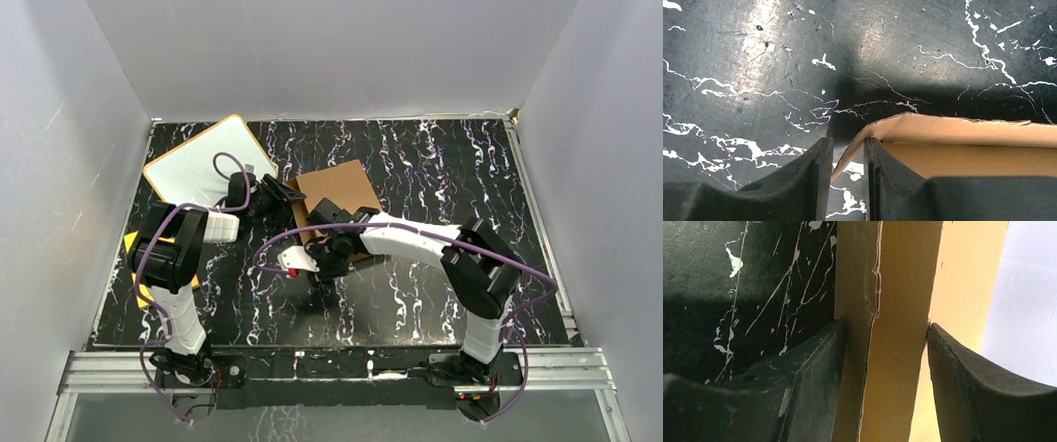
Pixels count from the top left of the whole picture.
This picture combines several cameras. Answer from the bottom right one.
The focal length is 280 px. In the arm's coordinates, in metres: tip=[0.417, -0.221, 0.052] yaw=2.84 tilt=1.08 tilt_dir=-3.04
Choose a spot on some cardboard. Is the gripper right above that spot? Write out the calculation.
Cardboard: pixel (907, 262)
Spot straight below the gripper: (884, 328)
Error right in the picture ~ 0.006 m
Error up in the picture ~ 0.038 m
Picture right, in the arm's axes = (cos(yaw), sin(yaw)) = (cos(2.84), sin(2.84)) = (-0.955, 0.297)
Picture up, in the arm's axes = (-sin(yaw), cos(yaw)) = (-0.297, -0.955)
Move = error right * picture right + error up * picture up = 0.006 * (-0.955, 0.297) + 0.038 * (-0.297, -0.955) = (-0.017, -0.035) m
Target = tip + move = (0.417, -0.221) + (-0.017, -0.035) = (0.400, -0.256) m
Distance to move = sqrt((-0.017)**2 + (-0.035)**2) = 0.039 m
Lined up (within 0.02 m)? 0.039 >= 0.02, so no
